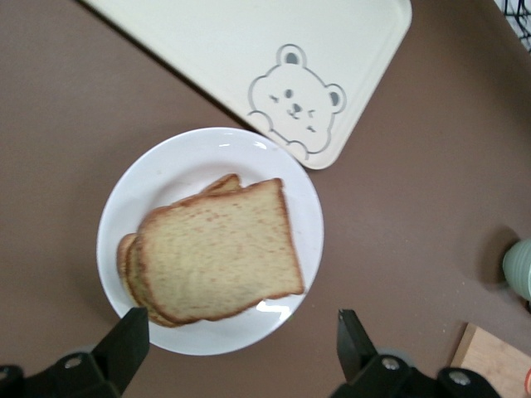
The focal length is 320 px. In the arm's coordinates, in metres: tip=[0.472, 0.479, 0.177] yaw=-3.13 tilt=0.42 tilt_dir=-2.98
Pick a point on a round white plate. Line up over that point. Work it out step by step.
Round white plate: pixel (178, 166)
Where the gripper would land: (194, 261)
Error right in the picture ≈ -0.006 m
Error up in the picture ≈ 0.085 m
Picture right, in the arm's axes = (cos(yaw), sin(yaw)) = (cos(-3.13), sin(-3.13)) = (-1.000, -0.012)
Picture up, in the arm's axes = (-sin(yaw), cos(yaw)) = (0.012, -1.000)
Move = error right * picture right + error up * picture up = -0.006 * (-1.000, -0.012) + 0.085 * (0.012, -1.000) = (0.007, -0.085) m
Goal = tip + move = (0.472, 0.479) + (0.007, -0.085) = (0.479, 0.394) m
Distance to move = sqrt(0.007^2 + (-0.085)^2) = 0.085 m
Lined up before the move (within 0.02 m)? 0.085 >= 0.02, so no
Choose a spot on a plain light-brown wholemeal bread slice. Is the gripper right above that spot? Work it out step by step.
Plain light-brown wholemeal bread slice: pixel (217, 253)
Where the gripper would land: (194, 261)
Error right in the picture ≈ 0.021 m
Error up in the picture ≈ 0.006 m
Picture right, in the arm's axes = (cos(yaw), sin(yaw)) = (cos(-3.13), sin(-3.13)) = (-1.000, -0.012)
Picture up, in the arm's axes = (-sin(yaw), cos(yaw)) = (0.012, -1.000)
Move = error right * picture right + error up * picture up = 0.021 * (-1.000, -0.012) + 0.006 * (0.012, -1.000) = (-0.021, -0.006) m
Goal = tip + move = (0.472, 0.479) + (-0.021, -0.006) = (0.451, 0.473) m
Distance to move = sqrt((-0.021)^2 + (-0.006)^2) = 0.022 m
Lined up (within 0.02 m)? 0.022 >= 0.02, so no
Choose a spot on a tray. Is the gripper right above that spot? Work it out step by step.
Tray: pixel (250, 42)
Where the gripper would land: (194, 261)
Error right in the picture ≈ 0.074 m
Error up in the picture ≈ 0.220 m
Picture right, in the arm's axes = (cos(yaw), sin(yaw)) = (cos(-3.13), sin(-3.13)) = (-1.000, -0.012)
Picture up, in the arm's axes = (-sin(yaw), cos(yaw)) = (0.012, -1.000)
Move = error right * picture right + error up * picture up = 0.074 * (-1.000, -0.012) + 0.220 * (0.012, -1.000) = (-0.071, -0.221) m
Goal = tip + move = (0.472, 0.479) + (-0.071, -0.221) = (0.401, 0.258) m
Distance to move = sqrt((-0.071)^2 + (-0.221)^2) = 0.232 m
Lined up (within 0.02 m)? 0.232 >= 0.02, so no
